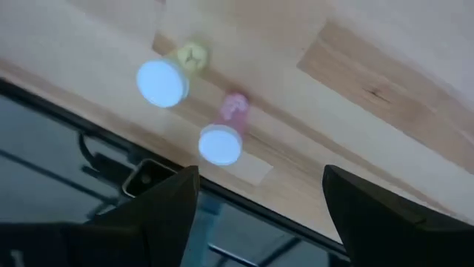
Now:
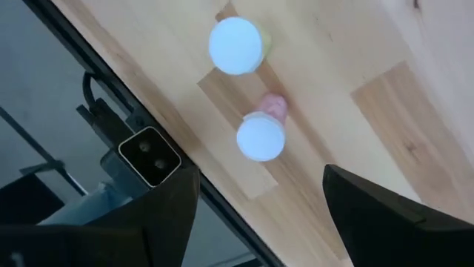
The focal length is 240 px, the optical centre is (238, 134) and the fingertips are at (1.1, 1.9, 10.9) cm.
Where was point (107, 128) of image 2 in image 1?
[110, 176]
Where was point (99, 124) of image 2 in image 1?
[104, 175]
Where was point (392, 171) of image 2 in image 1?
[371, 119]
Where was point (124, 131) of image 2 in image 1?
[125, 172]
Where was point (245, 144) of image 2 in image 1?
[210, 155]
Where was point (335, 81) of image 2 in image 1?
[278, 60]
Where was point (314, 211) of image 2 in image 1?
[312, 175]
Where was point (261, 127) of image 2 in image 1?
[215, 139]
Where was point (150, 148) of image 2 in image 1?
[151, 179]
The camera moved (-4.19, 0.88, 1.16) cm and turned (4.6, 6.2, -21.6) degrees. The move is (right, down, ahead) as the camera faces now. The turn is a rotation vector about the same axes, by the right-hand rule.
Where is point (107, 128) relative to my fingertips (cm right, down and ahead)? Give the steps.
In image 1: (110, 176)
Lens distortion: small
Corrected for the turn = (110, 176) rotated by (-4.6, -6.2, 21.6) degrees = (63, 140)
Disparity in x = 63 - 107 = -44 px
Pixels from centre = 63 - 238 = -175 px
Depth = (focal length × move right - pixels from centre × move ahead) / disparity = (240 × (-4.19) - (-175) × 1.16) / (-44) = (-1005.6 - (-203)) / (-44) = -802.6 / (-44) = 18.2 cm
Right of the camera = (x - centre x) × depth / focal length = (107 - 238) × 18.2 / 240 = -9.9 cm
Down from the camera = (y - centre y) × depth / focal length = (128 - 134) × 18.2 / 240 = -0.5 cm
Offset = (right, down, depth) - fingertips = (-9.9, -0.5, 18.2) - (1.1, 1.9, 10.9) = (-11.0, -2.4, 7.3) cm
Would closing now pinch that exact spot? no
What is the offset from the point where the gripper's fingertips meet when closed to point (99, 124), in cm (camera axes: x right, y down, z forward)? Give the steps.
In image 1: (104, 175)
Lens distortion: small
Corrected for the turn = (104, 175) rotated by (-4.6, -6.2, 21.6) degrees = (57, 136)
Disparity in x = 57 - 99 = -42 px
Pixels from centre = 57 - 238 = -181 px
Depth = (focal length × move right - pixels from centre × move ahead) / disparity = (240 × (-4.19) - (-181) × 1.16) / (-42) = (-1005.6 - (-209.96)) / (-42) = -795.64 / (-42) = 18.9 cm
Right of the camera = (x - centre x) × depth / focal length = (99 - 238) × 18.9 / 240 = -10.9 cm
Down from the camera = (y - centre y) × depth / focal length = (124 - 134) × 18.9 / 240 = -0.8 cm
Offset = (right, down, depth) - fingertips = (-10.9, -0.8, 18.9) - (1.1, 1.9, 10.9) = (-12.0, -2.7, 8.0) cm
Would closing now pinch that exact spot? no
